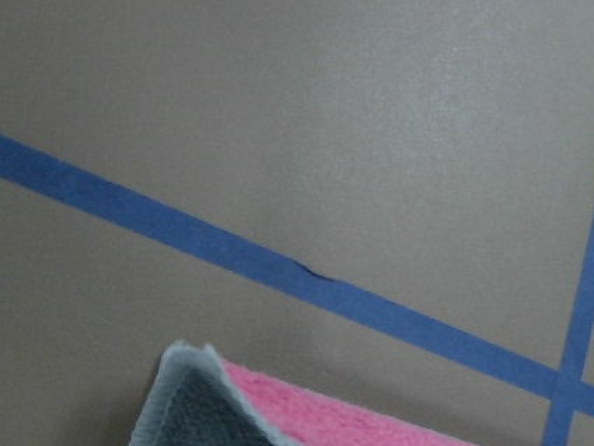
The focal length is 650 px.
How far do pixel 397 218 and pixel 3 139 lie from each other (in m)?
0.112

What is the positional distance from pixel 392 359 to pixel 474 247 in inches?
1.83

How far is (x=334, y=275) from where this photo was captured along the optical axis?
7.59 inches

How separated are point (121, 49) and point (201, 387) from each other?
0.094 metres

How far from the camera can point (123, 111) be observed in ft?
0.596

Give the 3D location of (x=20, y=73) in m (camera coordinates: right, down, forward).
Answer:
(-0.072, -0.039, 0.175)

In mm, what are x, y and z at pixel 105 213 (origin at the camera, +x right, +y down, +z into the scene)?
(-51, -2, 176)

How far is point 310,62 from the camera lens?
20.1 centimetres

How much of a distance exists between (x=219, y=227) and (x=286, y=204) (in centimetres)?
2.1

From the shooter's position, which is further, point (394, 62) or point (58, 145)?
point (394, 62)

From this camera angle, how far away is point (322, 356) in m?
0.188

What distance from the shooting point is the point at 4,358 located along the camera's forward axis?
16.4cm

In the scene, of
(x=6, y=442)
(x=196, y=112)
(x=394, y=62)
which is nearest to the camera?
(x=6, y=442)

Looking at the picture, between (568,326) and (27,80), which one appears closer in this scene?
(27,80)

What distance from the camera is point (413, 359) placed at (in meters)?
0.197

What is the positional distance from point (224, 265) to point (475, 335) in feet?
0.275

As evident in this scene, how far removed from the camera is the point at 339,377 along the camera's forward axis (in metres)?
0.189

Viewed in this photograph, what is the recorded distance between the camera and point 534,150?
0.730 feet

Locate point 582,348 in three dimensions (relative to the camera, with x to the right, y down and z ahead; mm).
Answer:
(98, 43, 217)

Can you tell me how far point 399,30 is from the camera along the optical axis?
0.212 m

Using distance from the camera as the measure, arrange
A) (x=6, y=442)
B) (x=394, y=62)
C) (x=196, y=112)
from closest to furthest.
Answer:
1. (x=6, y=442)
2. (x=196, y=112)
3. (x=394, y=62)

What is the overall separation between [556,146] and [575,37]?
4.3 cm

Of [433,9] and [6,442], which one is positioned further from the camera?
[433,9]
